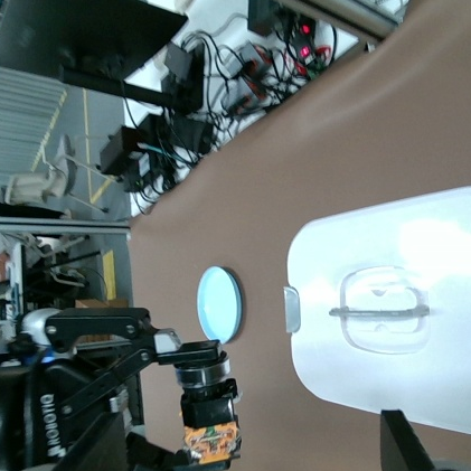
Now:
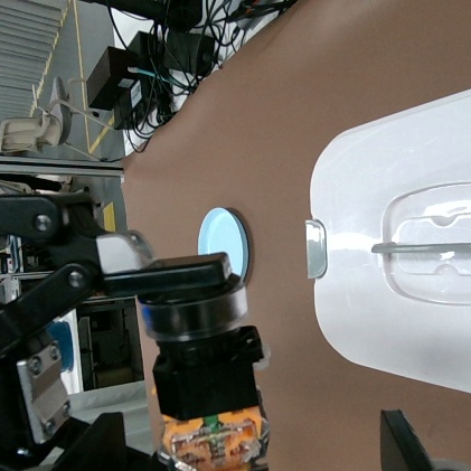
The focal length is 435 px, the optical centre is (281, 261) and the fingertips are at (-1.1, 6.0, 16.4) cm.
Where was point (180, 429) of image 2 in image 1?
[194, 433]
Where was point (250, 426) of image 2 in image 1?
[230, 433]
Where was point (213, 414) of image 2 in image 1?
[211, 426]
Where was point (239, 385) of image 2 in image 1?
[225, 410]
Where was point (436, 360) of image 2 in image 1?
[377, 395]
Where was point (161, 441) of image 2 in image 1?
[184, 440]
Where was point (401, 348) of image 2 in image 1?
[353, 386]
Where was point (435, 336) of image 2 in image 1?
[376, 376]
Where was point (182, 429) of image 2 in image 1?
[195, 433]
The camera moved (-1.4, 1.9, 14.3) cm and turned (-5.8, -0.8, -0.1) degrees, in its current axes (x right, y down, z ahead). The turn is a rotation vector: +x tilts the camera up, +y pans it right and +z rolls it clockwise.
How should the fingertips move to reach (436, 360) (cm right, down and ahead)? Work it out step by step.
In image 1: (377, 395)
Lens distortion: small
With the camera's turn undone = (377, 395) rotated by (5.8, 0.8, 0.1) degrees = (381, 349)
Disparity in x = 381 - 436 = -55 px
Pixels from centre = 381 - 281 = 100 px
Depth = (focal length * move right - pixels from centre * move ahead) / disparity = (435 * (-1.4) - 100 * 14.3) / (-55) = (-609 - 1430) / (-55) = -2039 / (-55) = 37.1 cm
Right of the camera ≈ 13.4 cm
Down from the camera ≈ 8.6 cm
From the fingertips = (right, down, depth) - fingertips = (13.4, 8.6, 37.1) - (-1.1, 6.0, 16.4) = (14.5, 2.6, 20.7) cm
Between the fingers? no
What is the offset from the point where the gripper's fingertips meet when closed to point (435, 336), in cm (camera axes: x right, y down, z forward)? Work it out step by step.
In image 1: (376, 376)
Lens distortion: small
With the camera's turn undone = (376, 376) rotated by (5.8, 0.8, 0.1) degrees = (380, 330)
Disparity in x = 380 - 435 = -55 px
Pixels from centre = 380 - 281 = 99 px
Depth = (focal length * move right - pixels from centre * move ahead) / disparity = (435 * (-1.4) - 99 * 14.3) / (-55) = (-609 - 1415.7) / (-55) = -2024.7 / (-55) = 36.8 cm
Right of the camera = (x - centre x) * depth / focal length = (435 - 281) * 36.8 / 435 = 13.0 cm
Down from the camera = (y - centre y) * depth / focal length = (336 - 261) * 36.8 / 435 = 6.3 cm
From the fingertips = (right, down, depth) - fingertips = (13.0, 6.3, 36.8) - (-1.1, 6.0, 16.4) = (14.1, 0.3, 20.4) cm
Between the fingers? no
